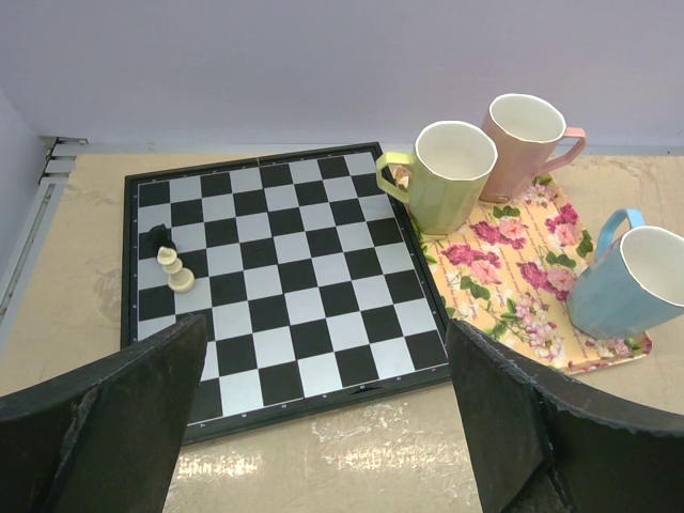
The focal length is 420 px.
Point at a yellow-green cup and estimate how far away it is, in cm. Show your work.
Location: (452, 160)
Endpoints: (407, 203), (481, 131)
Apparent span = √((481 - 407)² + (203 - 131)²) = 103 px
Real span ≈ 10.7 cm
Depth = focal length × real span / apparent span = 420 × 10.7 / 103 = 43.6 cm
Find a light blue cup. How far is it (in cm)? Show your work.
Location: (631, 291)
Endpoints: (609, 336), (663, 228)
Apparent span = √((663 - 609)² + (336 - 228)²) = 121 px
Real span ≈ 11.3 cm
Depth = focal length × real span / apparent span = 420 × 11.3 / 121 = 39.2 cm
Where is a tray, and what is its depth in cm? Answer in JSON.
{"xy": [504, 271], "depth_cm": 47.6}
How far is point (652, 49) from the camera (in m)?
0.500
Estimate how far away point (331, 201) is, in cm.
49.2
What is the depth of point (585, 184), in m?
0.563
